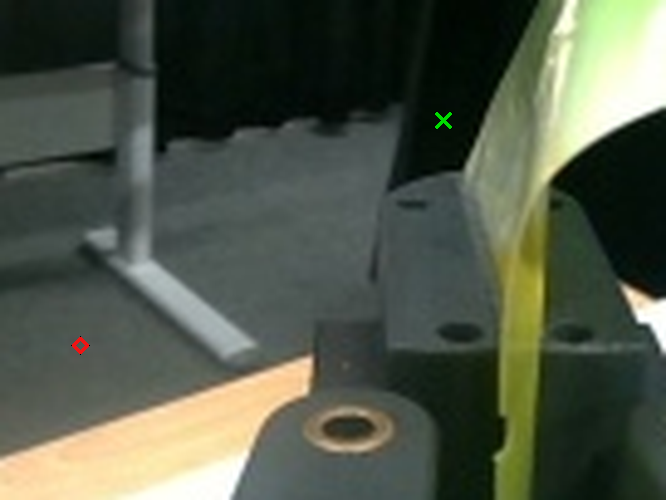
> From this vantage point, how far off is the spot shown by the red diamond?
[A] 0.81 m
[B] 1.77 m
[B] 1.77 m
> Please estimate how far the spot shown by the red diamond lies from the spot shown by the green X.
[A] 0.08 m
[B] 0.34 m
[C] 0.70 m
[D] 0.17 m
[C] 0.70 m
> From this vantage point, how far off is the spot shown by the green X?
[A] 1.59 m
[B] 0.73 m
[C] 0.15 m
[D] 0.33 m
[A] 1.59 m
